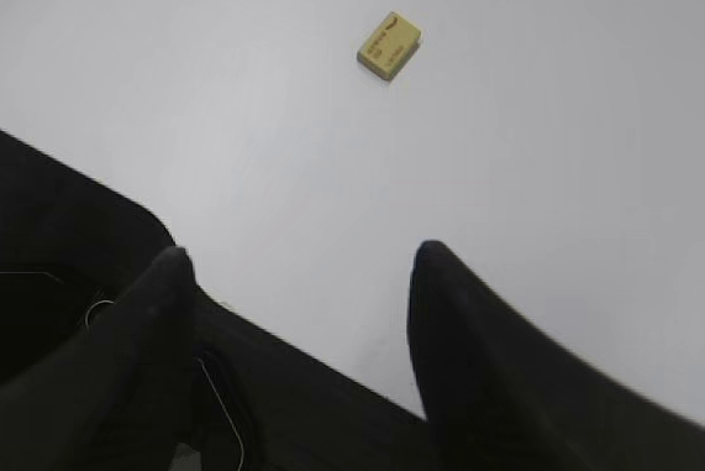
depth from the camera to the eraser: 33.0 centimetres
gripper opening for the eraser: 3.4 centimetres
